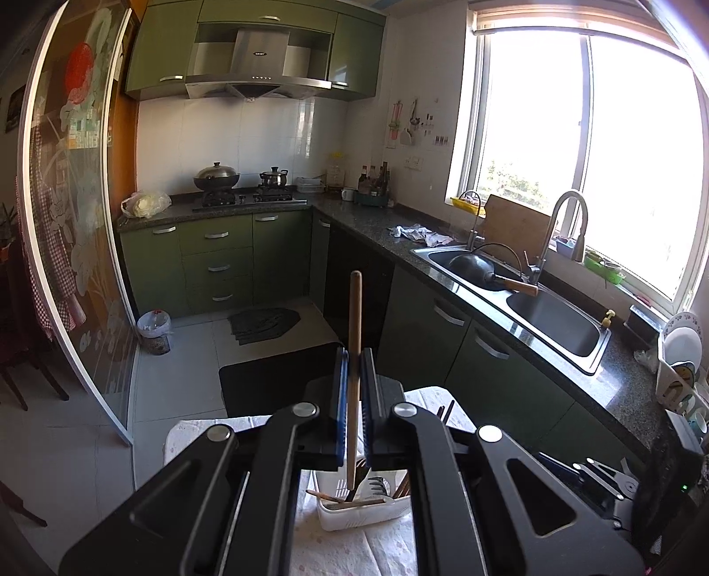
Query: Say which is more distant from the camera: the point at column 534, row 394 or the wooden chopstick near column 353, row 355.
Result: The point at column 534, row 394
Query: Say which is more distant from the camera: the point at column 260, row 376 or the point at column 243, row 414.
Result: The point at column 260, row 376
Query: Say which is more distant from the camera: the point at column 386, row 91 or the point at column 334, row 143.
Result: The point at column 334, row 143
